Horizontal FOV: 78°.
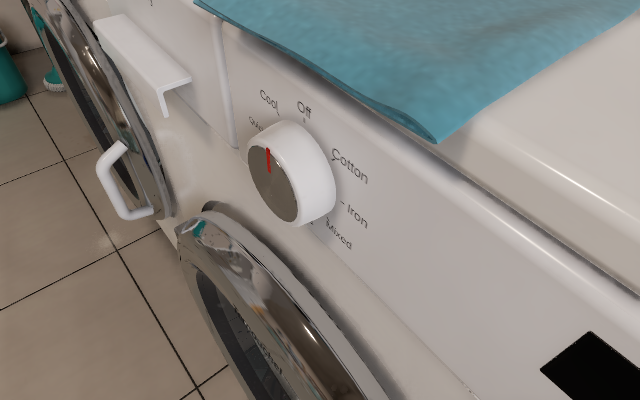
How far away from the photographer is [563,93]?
0.12 meters

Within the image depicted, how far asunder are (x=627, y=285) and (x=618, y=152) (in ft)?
0.11

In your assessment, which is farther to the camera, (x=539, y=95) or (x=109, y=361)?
(x=109, y=361)

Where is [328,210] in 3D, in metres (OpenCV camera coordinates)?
(0.004, 0.005, 0.195)

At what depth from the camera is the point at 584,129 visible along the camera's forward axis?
0.367 ft

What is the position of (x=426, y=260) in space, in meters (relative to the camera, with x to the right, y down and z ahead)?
(0.042, 0.024, 0.158)

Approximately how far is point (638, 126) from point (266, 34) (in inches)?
4.84

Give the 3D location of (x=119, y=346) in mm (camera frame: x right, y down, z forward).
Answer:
(-458, 335, 907)

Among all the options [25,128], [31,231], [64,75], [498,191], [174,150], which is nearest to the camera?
[498,191]

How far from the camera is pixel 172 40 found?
0.27 m

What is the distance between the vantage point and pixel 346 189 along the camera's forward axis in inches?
7.11

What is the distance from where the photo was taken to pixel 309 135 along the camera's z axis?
0.592 feet

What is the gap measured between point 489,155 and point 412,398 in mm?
184

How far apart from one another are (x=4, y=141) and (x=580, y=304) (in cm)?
170.0

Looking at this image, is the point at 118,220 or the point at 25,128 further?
the point at 25,128

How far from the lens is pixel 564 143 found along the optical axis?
0.352ft

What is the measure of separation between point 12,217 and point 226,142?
1.17 m

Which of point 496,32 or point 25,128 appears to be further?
point 25,128

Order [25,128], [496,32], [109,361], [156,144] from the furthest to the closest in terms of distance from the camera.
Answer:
[25,128]
[109,361]
[156,144]
[496,32]

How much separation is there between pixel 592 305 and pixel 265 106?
16.1 centimetres

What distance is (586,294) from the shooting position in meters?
0.11

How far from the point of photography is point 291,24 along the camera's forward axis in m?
0.15

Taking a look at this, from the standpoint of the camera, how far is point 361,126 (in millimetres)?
152
